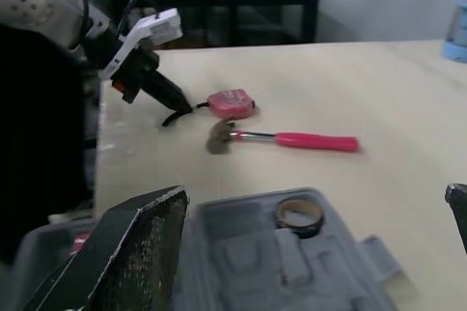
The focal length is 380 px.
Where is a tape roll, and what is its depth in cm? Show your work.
Location: (299, 206)
Opposite edges: (276, 212), (322, 223)
Size in pixels = √((322 - 276)² + (223 - 212)²) = 47 px
Real size ≈ 4.1 cm
Distance from the camera = focal length × real size / size in pixels = 380 × 4.1 / 47 = 33.1 cm
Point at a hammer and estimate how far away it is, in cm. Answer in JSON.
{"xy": [225, 131], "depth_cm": 45.2}
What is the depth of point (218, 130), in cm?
45.0
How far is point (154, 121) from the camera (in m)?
0.49
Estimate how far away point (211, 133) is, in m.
0.45
